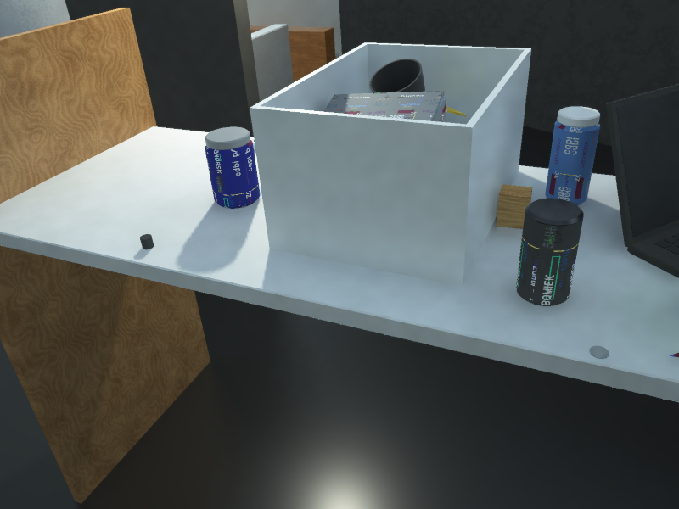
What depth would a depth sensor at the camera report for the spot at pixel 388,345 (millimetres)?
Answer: approximately 1863 mm
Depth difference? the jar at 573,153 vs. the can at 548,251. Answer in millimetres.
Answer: approximately 216 mm
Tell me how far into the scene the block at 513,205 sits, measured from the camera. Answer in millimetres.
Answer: approximately 890 mm
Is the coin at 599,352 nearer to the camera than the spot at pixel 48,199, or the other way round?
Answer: the coin at 599,352
